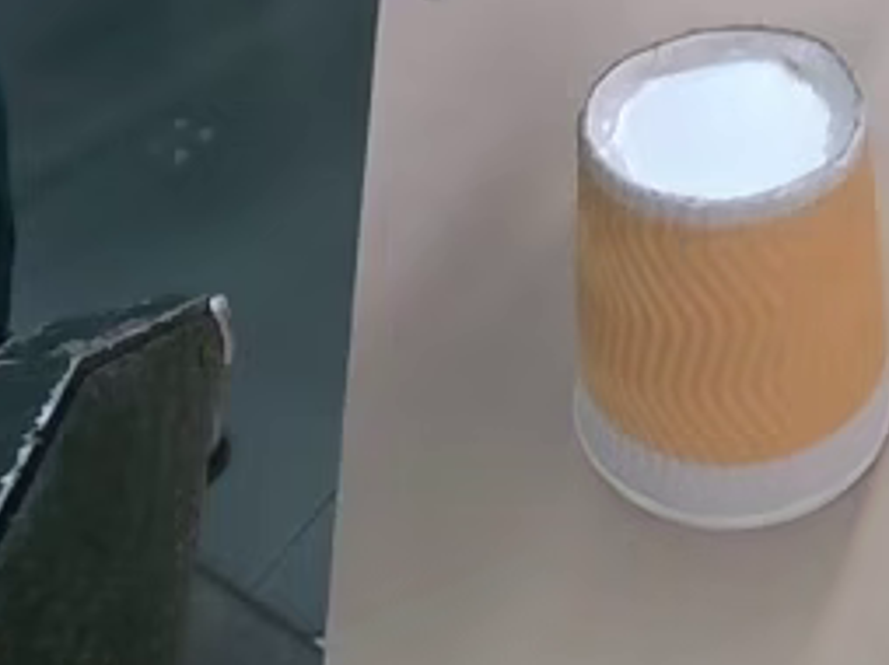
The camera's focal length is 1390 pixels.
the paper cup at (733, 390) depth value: 271 mm.
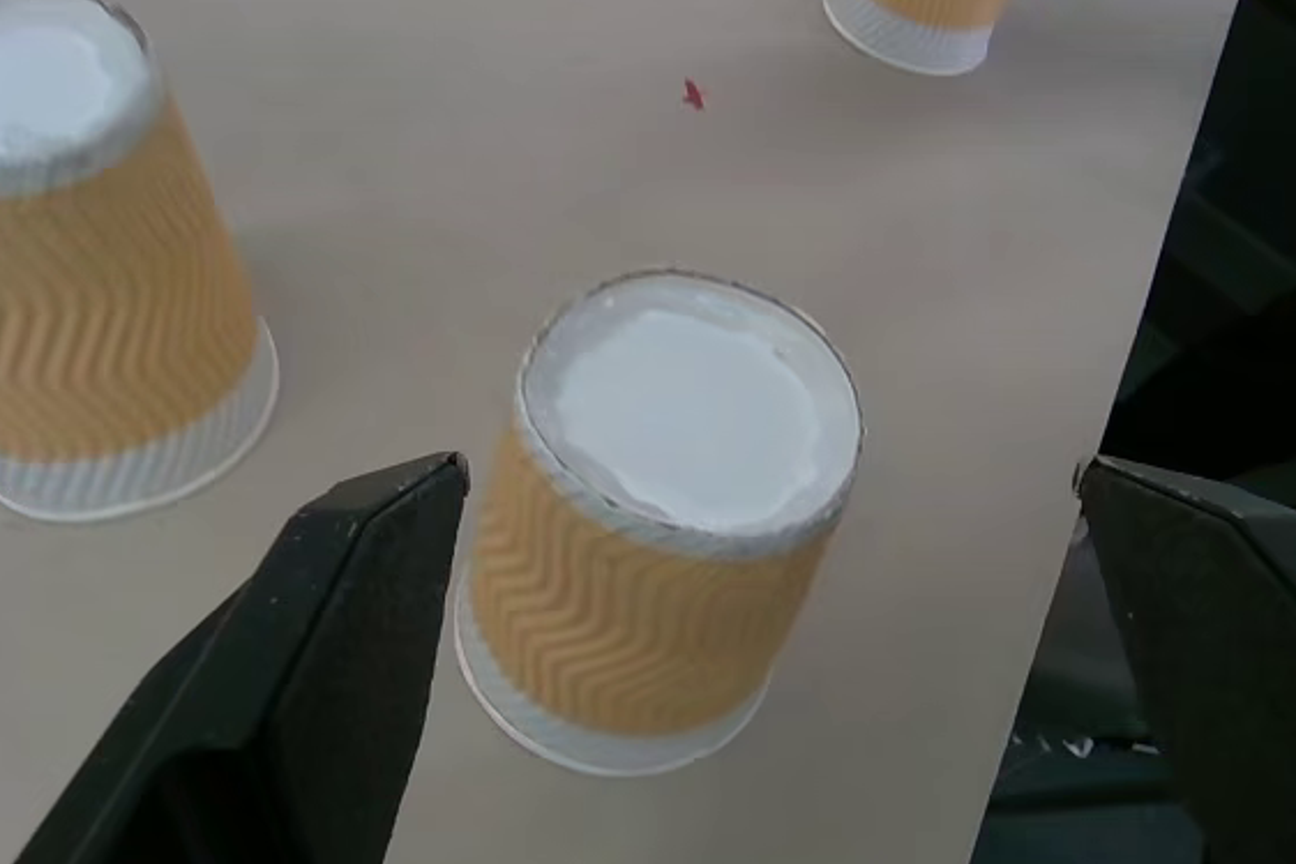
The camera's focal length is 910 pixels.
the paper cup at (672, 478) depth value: 129 mm.
